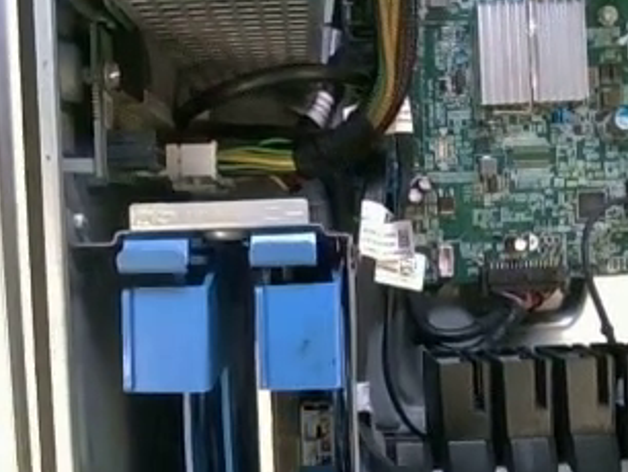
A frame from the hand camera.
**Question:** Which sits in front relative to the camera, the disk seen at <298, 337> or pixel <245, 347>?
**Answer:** the disk seen at <298, 337>

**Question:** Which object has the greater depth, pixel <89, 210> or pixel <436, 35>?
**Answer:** pixel <436, 35>

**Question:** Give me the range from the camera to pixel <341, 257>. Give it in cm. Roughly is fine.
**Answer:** 21 cm

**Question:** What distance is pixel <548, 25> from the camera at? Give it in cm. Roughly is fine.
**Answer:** 33 cm

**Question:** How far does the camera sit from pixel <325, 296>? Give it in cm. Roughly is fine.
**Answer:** 20 cm

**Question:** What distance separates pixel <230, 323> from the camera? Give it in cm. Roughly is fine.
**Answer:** 23 cm

